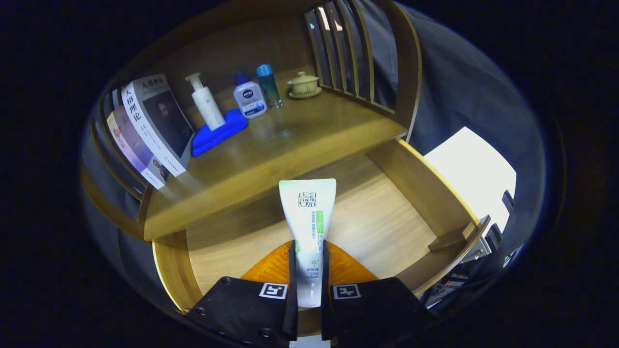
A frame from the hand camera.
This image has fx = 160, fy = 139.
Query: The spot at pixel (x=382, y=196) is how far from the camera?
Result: 10.6in
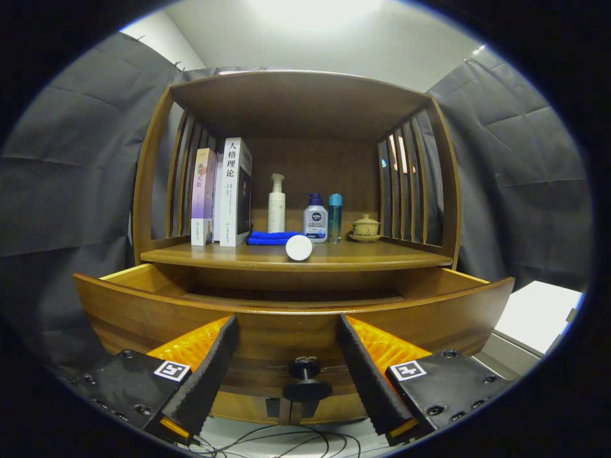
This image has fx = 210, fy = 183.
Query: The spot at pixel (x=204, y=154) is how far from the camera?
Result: 15.2in
